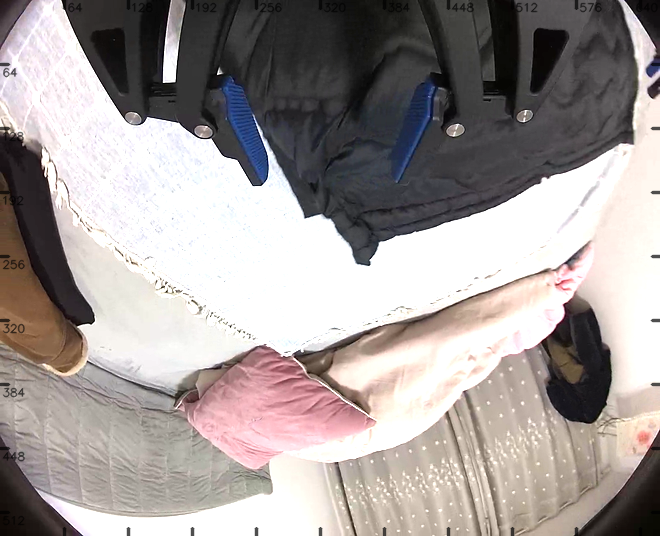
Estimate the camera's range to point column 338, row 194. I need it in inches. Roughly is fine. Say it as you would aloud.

Nine inches

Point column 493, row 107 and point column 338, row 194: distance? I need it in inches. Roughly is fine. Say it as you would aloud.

Seven inches

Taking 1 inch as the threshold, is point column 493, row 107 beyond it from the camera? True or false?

True

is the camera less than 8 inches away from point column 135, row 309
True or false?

False

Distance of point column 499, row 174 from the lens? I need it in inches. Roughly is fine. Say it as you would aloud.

Nine inches

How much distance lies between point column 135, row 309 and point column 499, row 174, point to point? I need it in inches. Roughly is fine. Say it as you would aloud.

Twenty-four inches

